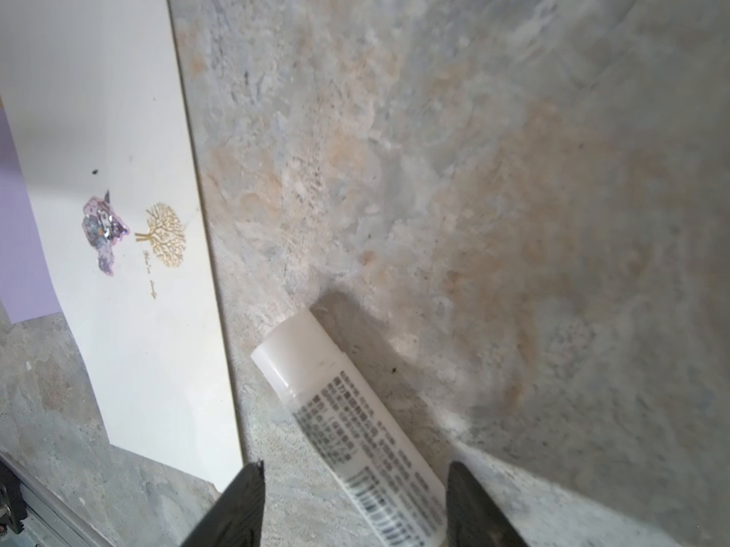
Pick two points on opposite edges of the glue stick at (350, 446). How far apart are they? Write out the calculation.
Real span ≈ 2.3 cm
Opposite edges: (326, 464), (392, 417)
Span in the image = √((392 − 326)² + (464 − 417)²) = 81 px
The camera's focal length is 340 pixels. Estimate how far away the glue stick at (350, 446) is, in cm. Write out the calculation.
Depth = focal length × real span / span in the image = 340 × 2.3 / 81 = 9.7 cm
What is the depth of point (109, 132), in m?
0.14
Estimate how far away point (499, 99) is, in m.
0.08
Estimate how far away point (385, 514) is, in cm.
9.6
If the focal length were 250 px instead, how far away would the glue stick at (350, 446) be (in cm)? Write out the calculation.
Depth = focal length × real span / span in the image = 250 × 2.3 / 81 = 7.1 cm
